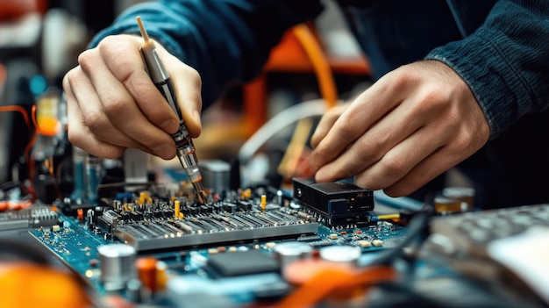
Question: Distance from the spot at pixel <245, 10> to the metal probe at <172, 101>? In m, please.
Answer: My estimate is 0.259m.

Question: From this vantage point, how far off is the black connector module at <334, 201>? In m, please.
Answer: Roughly 0.631m from the viewpoint.

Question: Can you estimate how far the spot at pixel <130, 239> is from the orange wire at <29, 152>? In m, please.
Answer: I get 0.229m.

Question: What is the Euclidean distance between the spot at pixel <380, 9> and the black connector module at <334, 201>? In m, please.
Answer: Roughly 0.297m in a straight line.

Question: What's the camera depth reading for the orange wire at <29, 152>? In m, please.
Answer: 0.774m.

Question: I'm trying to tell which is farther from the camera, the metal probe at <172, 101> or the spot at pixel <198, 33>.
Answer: The spot at pixel <198, 33>, by depth.

